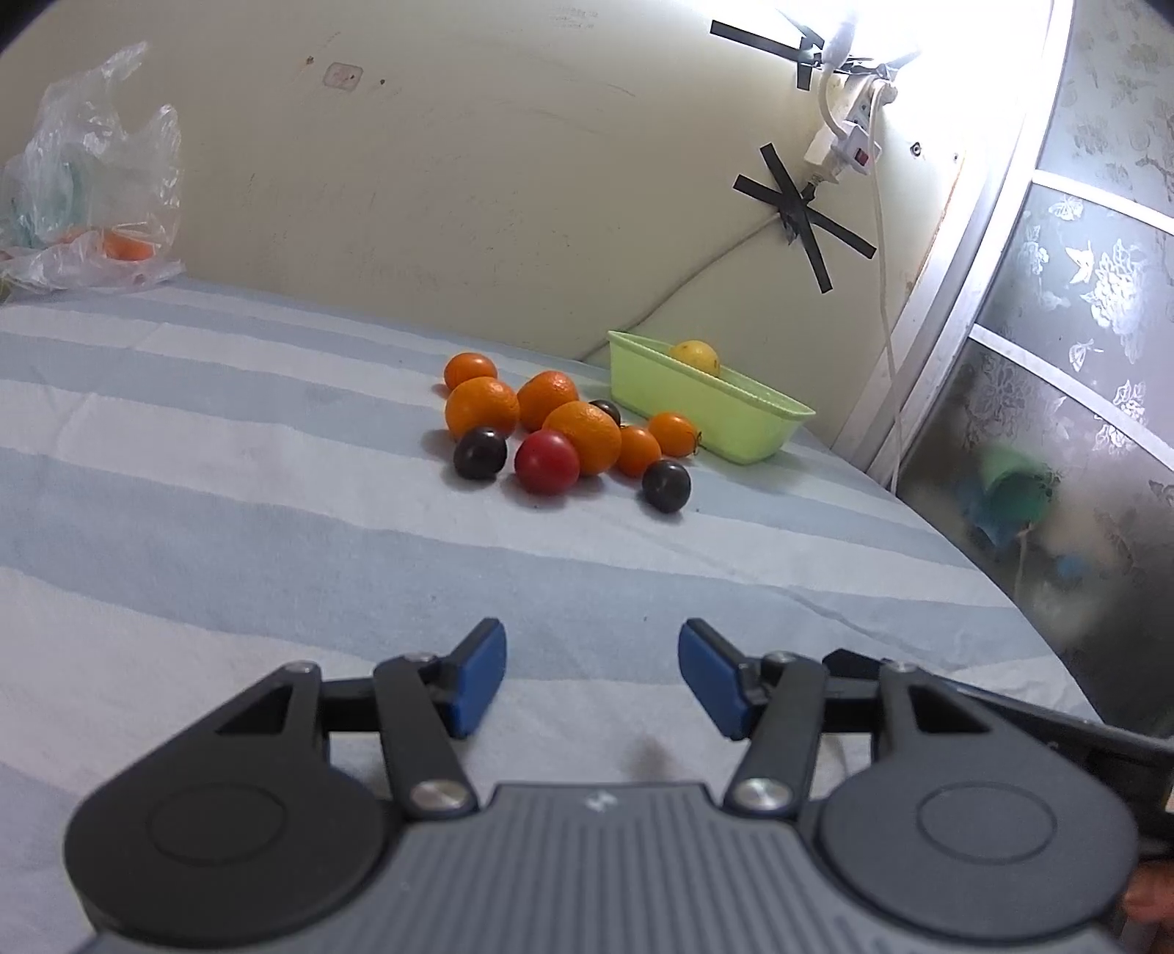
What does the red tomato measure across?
Close to 0.031 metres.
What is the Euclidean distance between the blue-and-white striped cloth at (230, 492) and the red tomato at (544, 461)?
They're about 0.141 metres apart.
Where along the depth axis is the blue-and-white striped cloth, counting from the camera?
0.178 metres.
